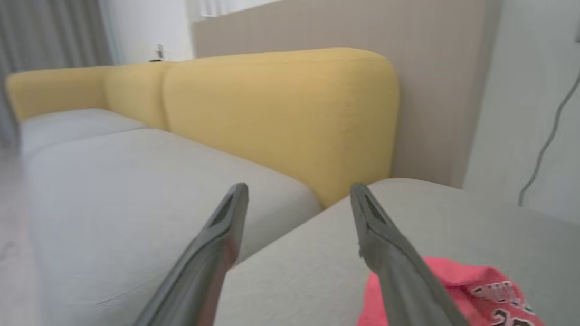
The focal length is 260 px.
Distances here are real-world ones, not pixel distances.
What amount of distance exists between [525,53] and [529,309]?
35.47 inches

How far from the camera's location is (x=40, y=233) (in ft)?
1.73

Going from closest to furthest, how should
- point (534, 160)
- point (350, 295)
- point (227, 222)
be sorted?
point (227, 222), point (350, 295), point (534, 160)

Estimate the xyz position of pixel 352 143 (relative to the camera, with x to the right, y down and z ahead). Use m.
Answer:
(0.162, -0.051, 0.661)

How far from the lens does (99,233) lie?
1.556ft

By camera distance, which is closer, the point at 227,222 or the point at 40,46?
the point at 227,222

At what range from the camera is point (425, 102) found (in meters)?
0.76

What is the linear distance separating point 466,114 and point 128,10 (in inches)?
102.75

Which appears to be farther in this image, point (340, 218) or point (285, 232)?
point (285, 232)

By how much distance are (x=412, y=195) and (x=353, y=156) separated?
0.18 m

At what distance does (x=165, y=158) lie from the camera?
83.8cm

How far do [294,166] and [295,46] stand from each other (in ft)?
1.84

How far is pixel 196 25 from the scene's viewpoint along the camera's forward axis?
1.53 meters

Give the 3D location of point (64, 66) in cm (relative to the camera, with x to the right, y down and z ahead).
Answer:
(-226.1, -96.9, 259.4)

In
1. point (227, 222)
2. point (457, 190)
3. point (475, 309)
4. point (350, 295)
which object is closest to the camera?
point (227, 222)

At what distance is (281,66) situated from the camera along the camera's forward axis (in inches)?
30.14

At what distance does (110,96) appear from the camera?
2.07 meters

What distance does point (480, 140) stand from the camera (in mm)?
899

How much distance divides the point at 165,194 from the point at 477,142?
1027mm

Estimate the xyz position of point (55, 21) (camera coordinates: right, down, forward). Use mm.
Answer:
(-2255, -1365, 2463)

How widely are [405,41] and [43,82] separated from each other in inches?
97.47

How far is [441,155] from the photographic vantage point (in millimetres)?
761

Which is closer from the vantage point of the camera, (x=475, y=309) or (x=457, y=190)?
(x=475, y=309)
